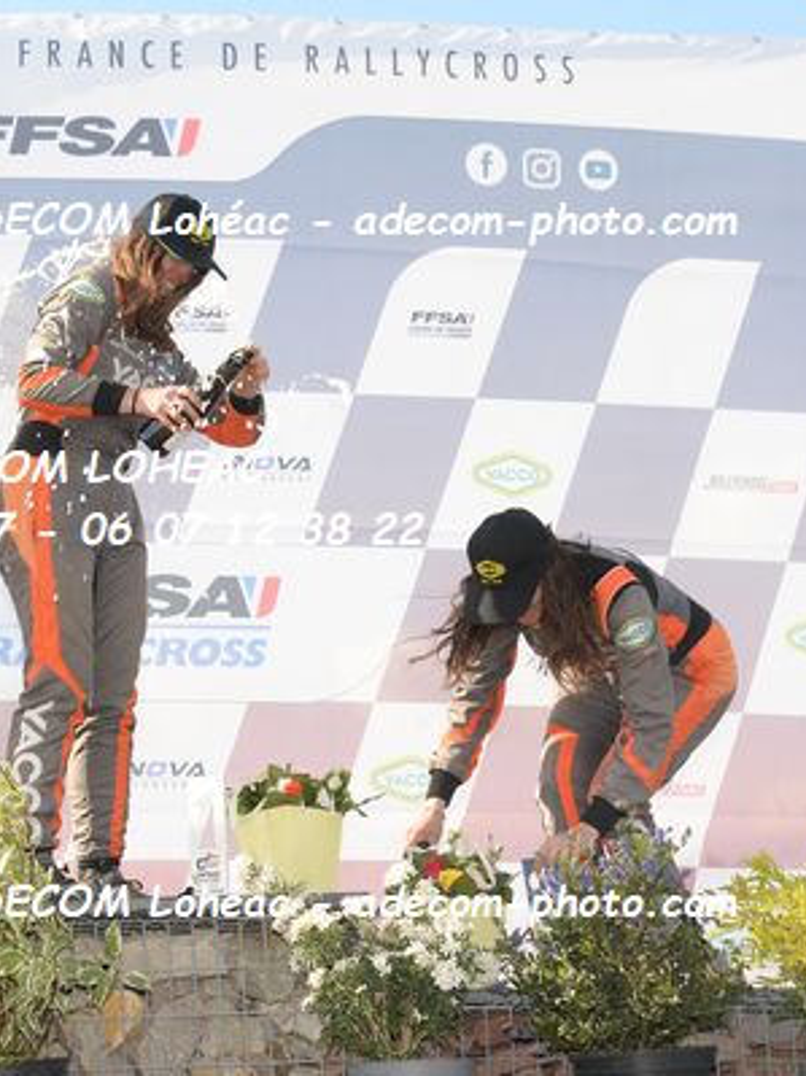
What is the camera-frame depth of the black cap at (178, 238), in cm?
745.0
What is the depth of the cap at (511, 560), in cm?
720.0
